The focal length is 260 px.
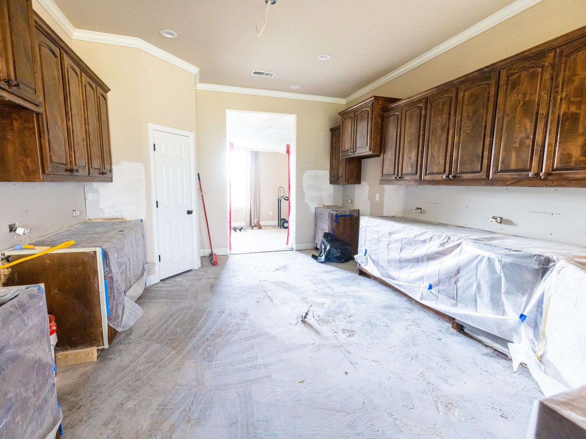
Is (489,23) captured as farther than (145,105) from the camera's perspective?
No

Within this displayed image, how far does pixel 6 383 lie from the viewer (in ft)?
3.16

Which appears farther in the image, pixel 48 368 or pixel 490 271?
pixel 490 271

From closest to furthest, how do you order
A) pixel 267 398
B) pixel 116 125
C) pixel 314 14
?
pixel 267 398 < pixel 314 14 < pixel 116 125

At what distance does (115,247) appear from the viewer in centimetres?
216

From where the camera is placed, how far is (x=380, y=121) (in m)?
3.84

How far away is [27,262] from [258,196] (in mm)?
6989

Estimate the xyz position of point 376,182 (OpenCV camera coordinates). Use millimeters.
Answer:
(1398, -623, 4572)

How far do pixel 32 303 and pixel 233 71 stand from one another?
12.8 feet

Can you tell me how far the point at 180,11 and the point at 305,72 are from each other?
200 cm

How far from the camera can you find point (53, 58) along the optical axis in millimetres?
2022

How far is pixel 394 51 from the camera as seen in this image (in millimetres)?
3486

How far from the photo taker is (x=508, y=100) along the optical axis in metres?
2.34

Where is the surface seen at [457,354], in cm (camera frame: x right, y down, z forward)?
(134, 111, 224)

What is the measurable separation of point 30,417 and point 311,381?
59.7 inches

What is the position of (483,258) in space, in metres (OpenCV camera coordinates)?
(1.57, 0.32, 2.28)

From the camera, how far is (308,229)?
551 centimetres

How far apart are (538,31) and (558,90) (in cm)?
87

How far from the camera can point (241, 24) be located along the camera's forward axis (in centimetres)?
288

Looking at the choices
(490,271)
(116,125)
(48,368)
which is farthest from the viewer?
(116,125)

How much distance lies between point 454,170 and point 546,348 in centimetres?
172

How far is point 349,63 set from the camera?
3810 mm

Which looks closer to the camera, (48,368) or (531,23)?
(48,368)
